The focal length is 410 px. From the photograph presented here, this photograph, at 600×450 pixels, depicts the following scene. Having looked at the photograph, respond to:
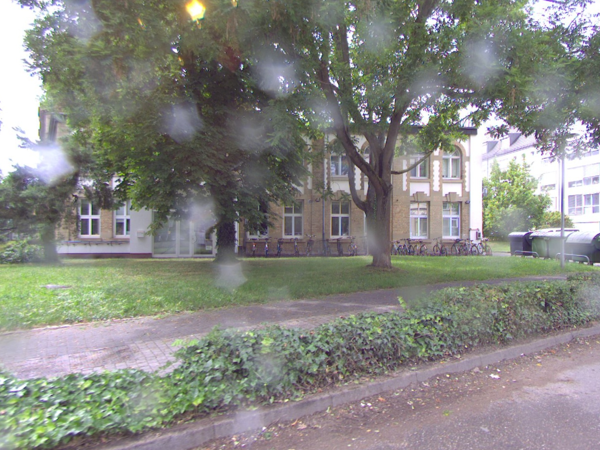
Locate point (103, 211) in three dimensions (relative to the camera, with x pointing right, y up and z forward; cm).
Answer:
(-1130, 76, 2408)

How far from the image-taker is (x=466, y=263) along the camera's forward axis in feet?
46.7

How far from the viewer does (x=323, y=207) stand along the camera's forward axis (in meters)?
25.0

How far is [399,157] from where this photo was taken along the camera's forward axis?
25.4 meters

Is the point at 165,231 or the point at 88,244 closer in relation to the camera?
the point at 88,244

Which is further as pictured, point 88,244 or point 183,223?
point 183,223

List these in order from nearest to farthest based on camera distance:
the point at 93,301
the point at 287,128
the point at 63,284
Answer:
the point at 287,128, the point at 93,301, the point at 63,284

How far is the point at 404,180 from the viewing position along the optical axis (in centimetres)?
2545

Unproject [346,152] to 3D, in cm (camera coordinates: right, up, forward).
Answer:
(120, 181, 1060)

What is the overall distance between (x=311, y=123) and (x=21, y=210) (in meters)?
17.4

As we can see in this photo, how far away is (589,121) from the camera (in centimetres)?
623

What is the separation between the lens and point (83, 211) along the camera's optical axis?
29740 millimetres

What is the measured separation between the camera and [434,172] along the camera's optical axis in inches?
1007

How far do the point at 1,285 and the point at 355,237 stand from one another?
18.5 m

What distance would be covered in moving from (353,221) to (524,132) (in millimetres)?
18609

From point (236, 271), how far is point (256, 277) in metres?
1.79

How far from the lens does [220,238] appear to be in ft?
55.9

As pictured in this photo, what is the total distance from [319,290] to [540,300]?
427 centimetres

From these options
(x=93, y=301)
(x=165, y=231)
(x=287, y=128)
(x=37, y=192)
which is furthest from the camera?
(x=165, y=231)

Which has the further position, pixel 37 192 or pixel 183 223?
pixel 183 223

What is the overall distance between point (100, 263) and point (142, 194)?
4402 mm

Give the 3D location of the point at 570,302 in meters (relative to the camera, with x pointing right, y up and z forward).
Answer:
(3.97, -1.09, 5.90)

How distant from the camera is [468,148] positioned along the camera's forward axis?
1011 inches
